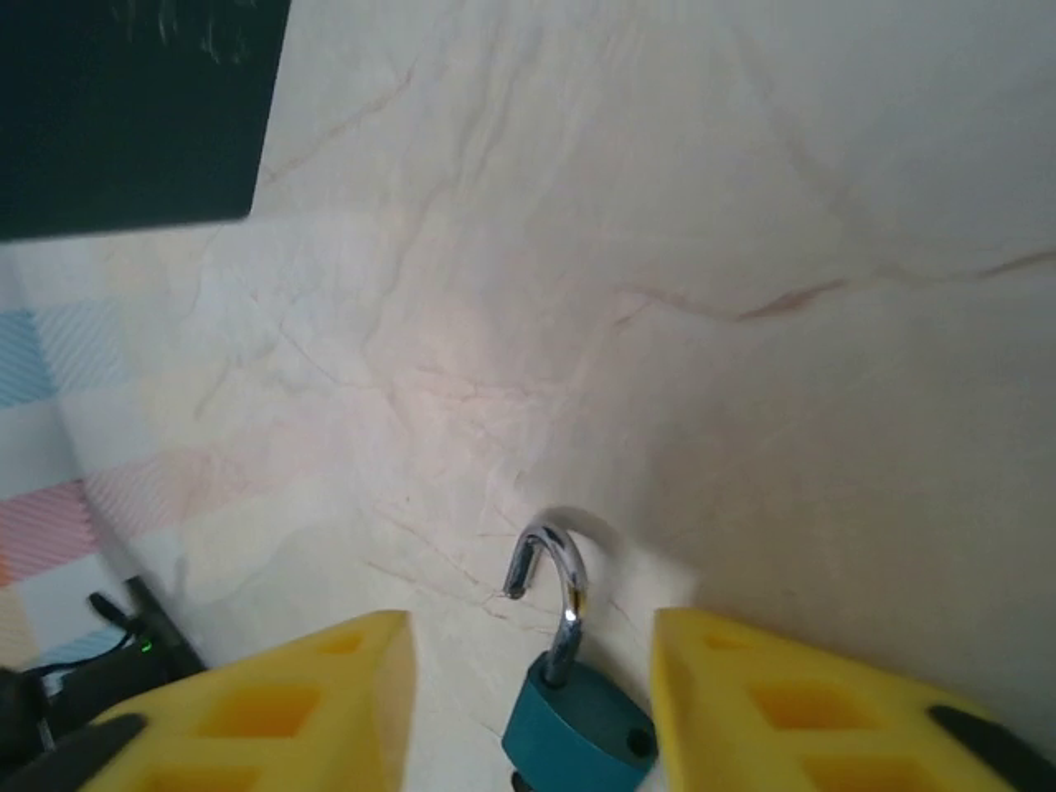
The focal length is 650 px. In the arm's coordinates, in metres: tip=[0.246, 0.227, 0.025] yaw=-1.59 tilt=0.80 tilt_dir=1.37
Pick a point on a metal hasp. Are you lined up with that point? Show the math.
Metal hasp: at (545, 535)
Spot straight below the gripper: (584, 606)
Offset right in the image ~ -0.010 m
Offset up in the image ~ 0.008 m
Image right, in the arm's axes = (cos(yaw), sin(yaw)) = (cos(-1.59), sin(-1.59)) = (-0.019, -1.000)
Image up, in the arm's axes = (-sin(yaw), cos(yaw)) = (1.000, -0.019)
Move = offset right * image right + offset up * image up = -0.010 * (-0.019, -1.000) + 0.008 * (1.000, -0.019) = (0.008, 0.010) m
New position = tip + move = (0.246, 0.227) + (0.008, 0.010) = (0.254, 0.237) m
Length of the move = sqrt(0.008**2 + 0.010**2) = 0.013 m
Lined up (within 0.02 m)? 0.013 < 0.02, so yes
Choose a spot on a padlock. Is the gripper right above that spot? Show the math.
Padlock: at (578, 735)
Spot straight below the gripper: (584, 606)
Offset right in the image ~ 0.002 m
Offset up in the image ~ -0.021 m
Image right, in the arm's axes = (cos(yaw), sin(yaw)) = (cos(-1.59), sin(-1.59)) = (-0.019, -1.000)
Image up, in the arm's axes = (-sin(yaw), cos(yaw)) = (1.000, -0.019)
Move = offset right * image right + offset up * image up = 0.002 * (-0.019, -1.000) + (-0.021) * (1.000, -0.019) = (-0.021, -0.002) m
New position = tip + move = (0.246, 0.227) + (-0.021, -0.002) = (0.225, 0.225) m
Length of the move = sqrt((-0.021)**2 + (-0.002)**2) = 0.021 m
Lined up (within 0.02 m)? 0.021 >= 0.02, so no
